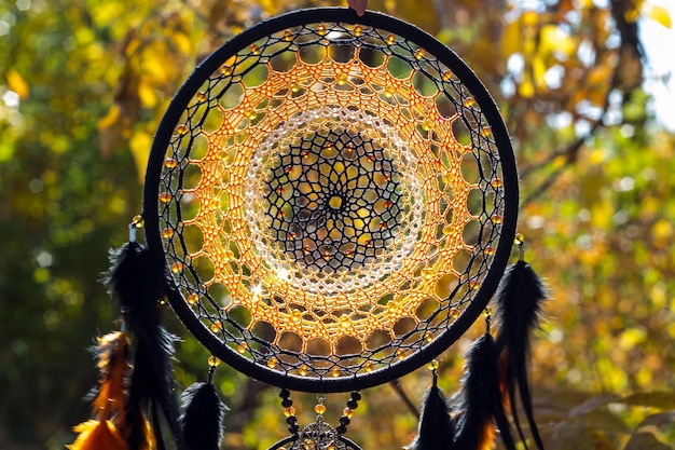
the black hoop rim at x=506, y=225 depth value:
750 mm
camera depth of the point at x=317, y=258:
783 mm
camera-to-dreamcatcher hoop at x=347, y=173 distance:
839 mm
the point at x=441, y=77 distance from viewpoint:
751 mm
